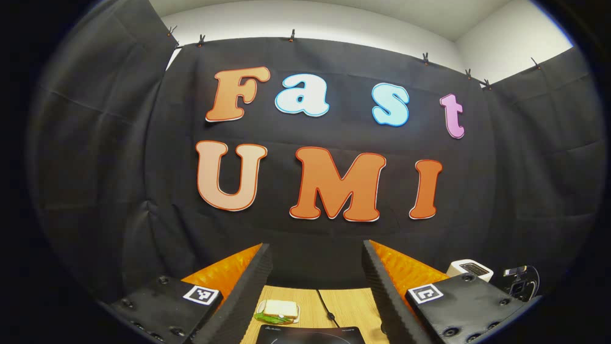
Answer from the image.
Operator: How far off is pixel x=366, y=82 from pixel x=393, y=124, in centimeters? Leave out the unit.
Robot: 25.9
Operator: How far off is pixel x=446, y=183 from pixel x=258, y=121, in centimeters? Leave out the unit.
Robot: 87.6
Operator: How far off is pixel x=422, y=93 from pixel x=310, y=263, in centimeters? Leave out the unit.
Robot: 102.1
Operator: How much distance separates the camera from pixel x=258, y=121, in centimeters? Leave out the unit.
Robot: 74.3
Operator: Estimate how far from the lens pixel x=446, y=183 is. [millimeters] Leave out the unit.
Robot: 714
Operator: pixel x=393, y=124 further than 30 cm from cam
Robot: yes
